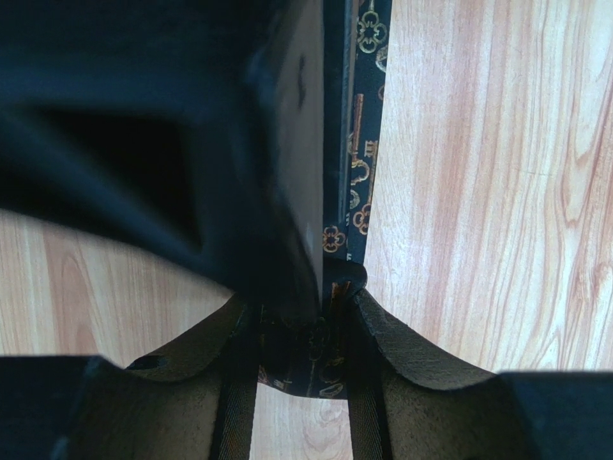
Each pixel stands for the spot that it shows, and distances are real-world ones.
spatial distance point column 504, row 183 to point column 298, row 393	10.7 cm
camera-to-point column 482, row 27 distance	14.3 cm
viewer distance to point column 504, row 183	15.7 cm
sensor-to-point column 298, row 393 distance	13.1 cm
